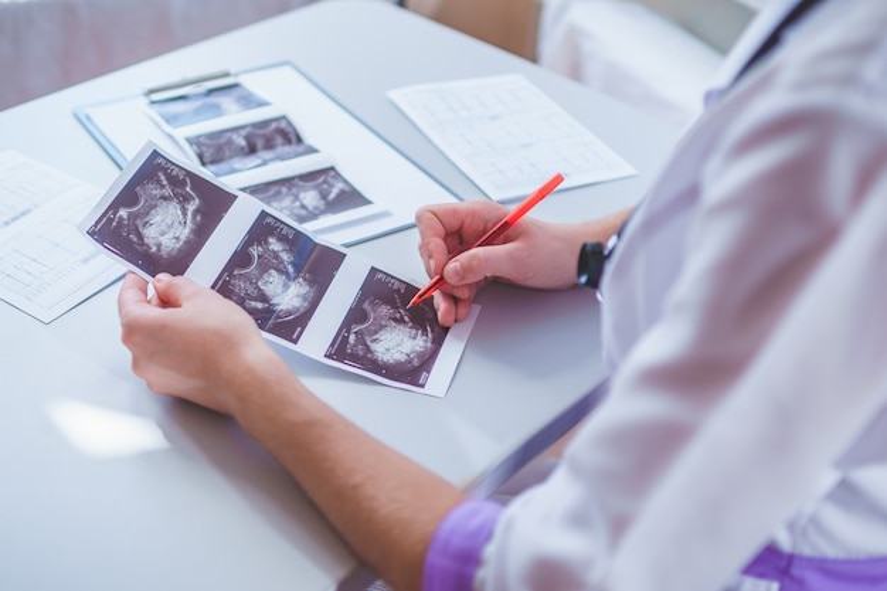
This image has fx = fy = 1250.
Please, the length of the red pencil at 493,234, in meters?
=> 0.151 meters
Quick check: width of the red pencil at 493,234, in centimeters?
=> 0.9 centimeters
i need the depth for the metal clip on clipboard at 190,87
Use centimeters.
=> 109.3 centimeters
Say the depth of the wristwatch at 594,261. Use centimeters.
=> 89.7 centimeters
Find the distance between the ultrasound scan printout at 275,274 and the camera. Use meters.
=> 0.884 meters
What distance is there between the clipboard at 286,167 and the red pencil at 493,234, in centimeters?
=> 18.8 centimeters
